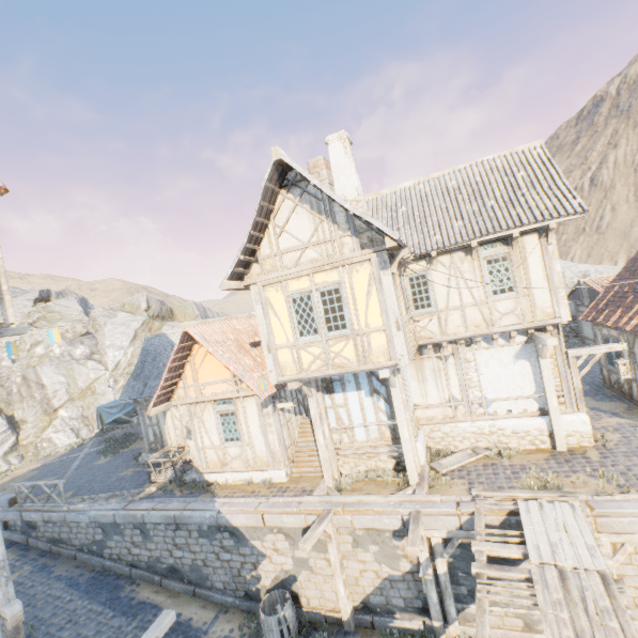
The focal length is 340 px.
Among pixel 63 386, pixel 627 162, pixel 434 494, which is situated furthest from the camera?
pixel 627 162

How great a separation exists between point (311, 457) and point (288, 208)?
29.7ft

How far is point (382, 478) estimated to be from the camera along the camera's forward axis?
1125 cm

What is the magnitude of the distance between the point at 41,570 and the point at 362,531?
12998 mm

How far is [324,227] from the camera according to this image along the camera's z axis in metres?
9.27

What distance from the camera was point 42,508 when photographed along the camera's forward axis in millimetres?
14332

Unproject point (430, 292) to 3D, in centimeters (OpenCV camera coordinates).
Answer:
(374, -91, 1149)

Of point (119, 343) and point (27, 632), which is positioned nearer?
point (27, 632)

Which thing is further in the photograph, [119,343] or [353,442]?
[119,343]

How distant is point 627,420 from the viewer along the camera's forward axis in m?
11.7

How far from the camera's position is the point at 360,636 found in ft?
31.4

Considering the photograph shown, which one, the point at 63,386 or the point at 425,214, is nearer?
the point at 425,214

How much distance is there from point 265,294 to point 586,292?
20528 mm

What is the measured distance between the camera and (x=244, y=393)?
12.6 meters

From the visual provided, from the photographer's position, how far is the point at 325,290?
9.46 metres

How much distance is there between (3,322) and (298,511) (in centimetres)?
898

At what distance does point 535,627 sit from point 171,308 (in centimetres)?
4638

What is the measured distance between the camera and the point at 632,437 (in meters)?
10.6

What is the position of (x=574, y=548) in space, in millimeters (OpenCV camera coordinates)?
(4992, 4485, 6685)

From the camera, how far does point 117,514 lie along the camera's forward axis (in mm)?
12739

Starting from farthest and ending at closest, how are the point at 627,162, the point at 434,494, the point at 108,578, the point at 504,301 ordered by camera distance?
the point at 627,162, the point at 108,578, the point at 504,301, the point at 434,494

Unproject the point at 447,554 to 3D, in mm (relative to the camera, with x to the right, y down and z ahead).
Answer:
(3322, 6083, 8878)

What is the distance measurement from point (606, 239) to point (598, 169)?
61.0 feet
